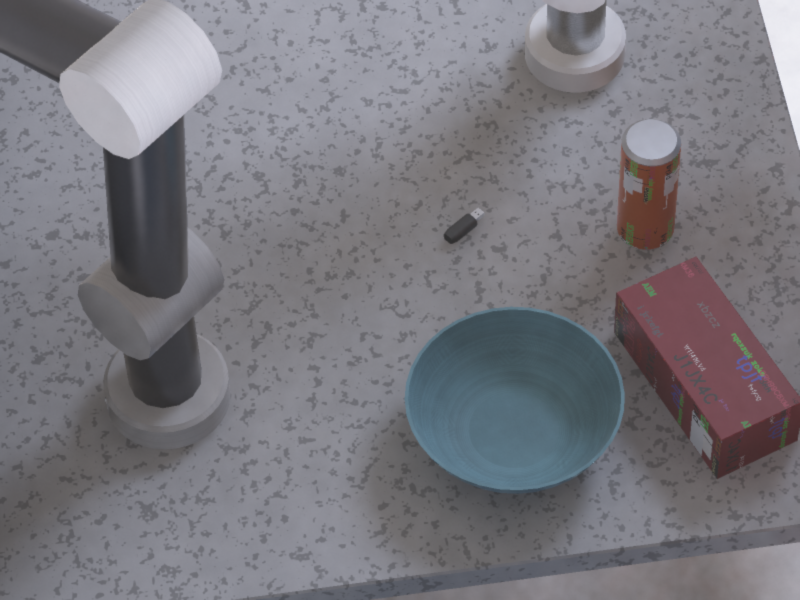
pixel x=112, y=357 observed depth:
268 centimeters.
the box at x=707, y=367 observed depth:
262 centimeters.
the plug at x=463, y=226 observed depth:
278 centimeters.
the can at x=648, y=184 observed depth:
269 centimeters.
pixel x=138, y=312 observed depth:
250 centimeters.
the bowl at x=514, y=399 observed depth:
268 centimeters.
